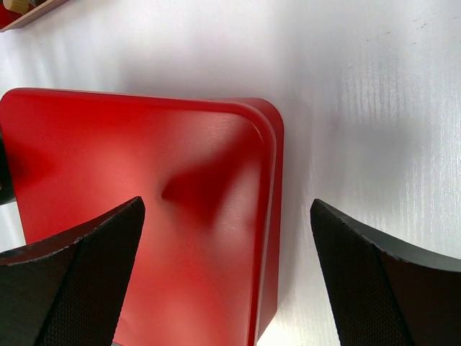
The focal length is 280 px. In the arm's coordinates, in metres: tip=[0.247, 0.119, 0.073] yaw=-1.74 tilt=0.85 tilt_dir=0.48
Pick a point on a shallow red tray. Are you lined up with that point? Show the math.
Shallow red tray: at (200, 160)
Spot straight below the gripper: (226, 206)
Offset right in the image ≈ -0.007 m
Offset up in the image ≈ 0.026 m
Image right, in the arm's axes = (cos(yaw), sin(yaw)) = (cos(-1.74), sin(-1.74)) = (-0.168, -0.986)
Image up, in the arm's axes = (-sin(yaw), cos(yaw)) = (0.986, -0.168)
Move = offset right · image right + offset up · image up = -0.007 · (-0.168, -0.986) + 0.026 · (0.986, -0.168) = (0.027, 0.003) m
Goal = tip + move = (0.247, 0.119) + (0.027, 0.003) = (0.274, 0.122) m
Distance to move = √(0.027² + 0.003²) = 0.027 m
Lined up (within 0.02 m)? 0.027 ≥ 0.02, so no
